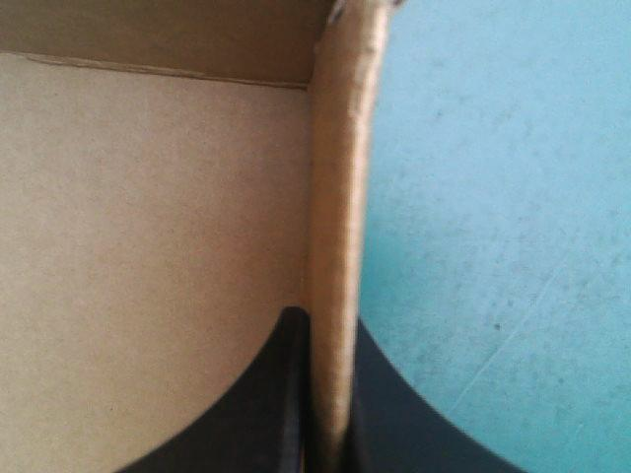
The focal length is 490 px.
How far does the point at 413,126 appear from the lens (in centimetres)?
16.8

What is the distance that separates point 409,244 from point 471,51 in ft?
0.226

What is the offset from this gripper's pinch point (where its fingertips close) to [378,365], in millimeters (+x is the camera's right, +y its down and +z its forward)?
(10, -4, -32)

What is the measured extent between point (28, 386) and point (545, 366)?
7.24 inches

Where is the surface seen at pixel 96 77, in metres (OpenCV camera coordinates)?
(-0.070, -0.044, 0.157)

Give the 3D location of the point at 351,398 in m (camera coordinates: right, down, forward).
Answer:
(0.006, 0.030, 0.080)

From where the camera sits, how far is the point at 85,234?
166 mm

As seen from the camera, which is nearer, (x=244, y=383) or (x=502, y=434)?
(x=244, y=383)

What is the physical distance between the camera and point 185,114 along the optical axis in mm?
159

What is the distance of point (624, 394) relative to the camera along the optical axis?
0.582 ft

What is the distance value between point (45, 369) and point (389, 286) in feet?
0.408

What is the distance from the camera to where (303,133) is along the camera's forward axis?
0.160 m

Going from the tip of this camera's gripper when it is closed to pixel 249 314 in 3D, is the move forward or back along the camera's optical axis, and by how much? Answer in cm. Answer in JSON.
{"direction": "forward", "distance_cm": 4.7}

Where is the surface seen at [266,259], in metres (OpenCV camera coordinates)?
(-0.016, 0.016, 0.167)

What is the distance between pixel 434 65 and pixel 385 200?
4.8 centimetres

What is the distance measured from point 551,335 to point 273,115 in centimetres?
12.5

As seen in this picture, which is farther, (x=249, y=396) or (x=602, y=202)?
(x=602, y=202)

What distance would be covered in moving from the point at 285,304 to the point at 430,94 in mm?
88

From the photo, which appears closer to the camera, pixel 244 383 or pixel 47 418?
pixel 244 383

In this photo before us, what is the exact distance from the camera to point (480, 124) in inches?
6.60

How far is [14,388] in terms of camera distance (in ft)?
0.567

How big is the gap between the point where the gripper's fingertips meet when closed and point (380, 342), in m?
0.060

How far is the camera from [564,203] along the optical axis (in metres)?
0.170

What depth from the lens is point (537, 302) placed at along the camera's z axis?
0.571 feet

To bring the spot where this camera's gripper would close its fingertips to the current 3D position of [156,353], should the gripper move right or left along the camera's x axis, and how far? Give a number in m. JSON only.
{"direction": "left", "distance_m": 0.057}
